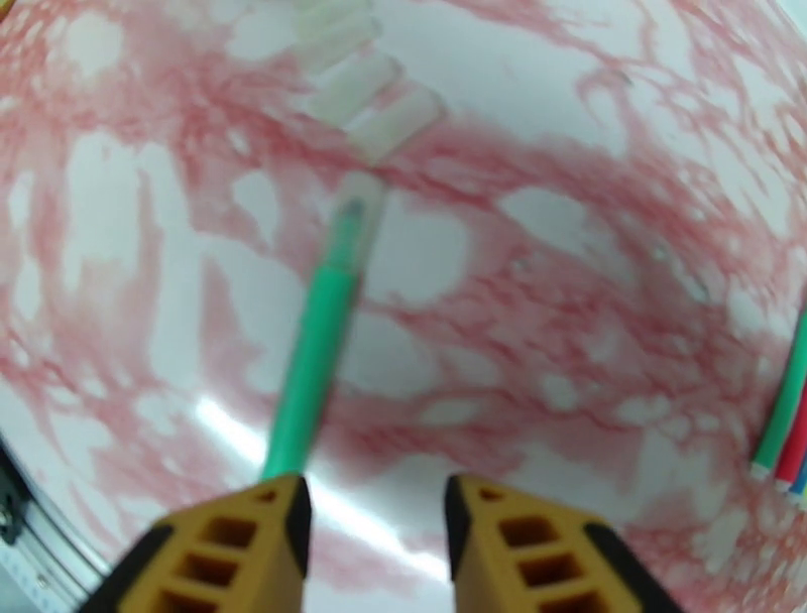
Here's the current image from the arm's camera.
Q1. how far to strafe and how far to raise or lower to aim at the green pen near (337,275)
A1. left by 1.7 cm / up by 2.3 cm

Q2. After going 4 cm forward, am I still short of the green pen near (337,275)? Answer yes or no.
A2. yes

